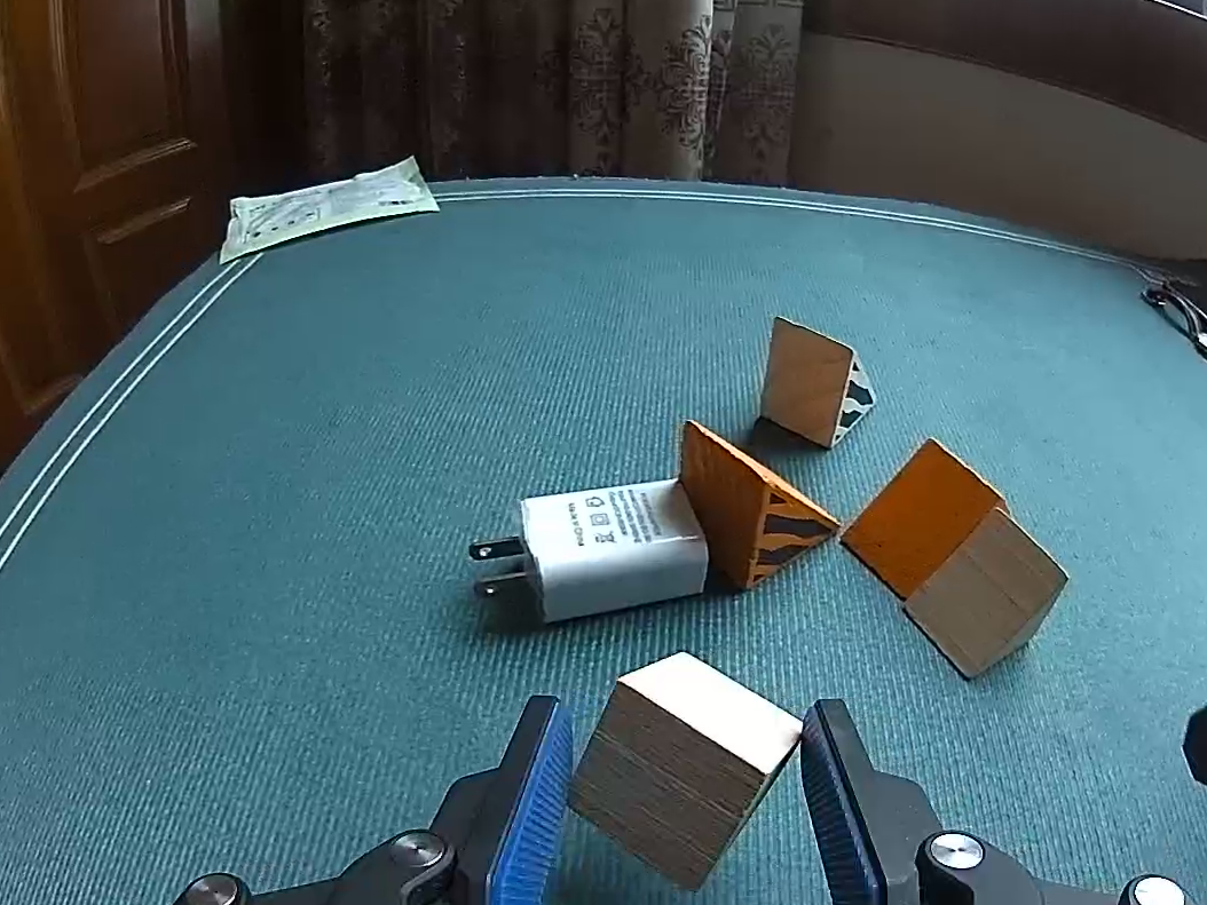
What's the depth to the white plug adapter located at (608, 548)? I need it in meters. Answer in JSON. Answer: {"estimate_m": 0.169}
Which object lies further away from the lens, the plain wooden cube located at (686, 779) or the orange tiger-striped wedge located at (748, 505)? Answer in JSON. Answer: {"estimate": "orange tiger-striped wedge"}
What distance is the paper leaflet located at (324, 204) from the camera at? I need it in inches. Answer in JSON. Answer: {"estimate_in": 15.5}
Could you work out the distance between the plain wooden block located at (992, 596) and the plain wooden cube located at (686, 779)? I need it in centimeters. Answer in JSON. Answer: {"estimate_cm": 10.5}
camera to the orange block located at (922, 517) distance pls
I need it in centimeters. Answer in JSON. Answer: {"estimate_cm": 19.3}
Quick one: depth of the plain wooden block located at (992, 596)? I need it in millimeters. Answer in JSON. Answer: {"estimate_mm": 173}
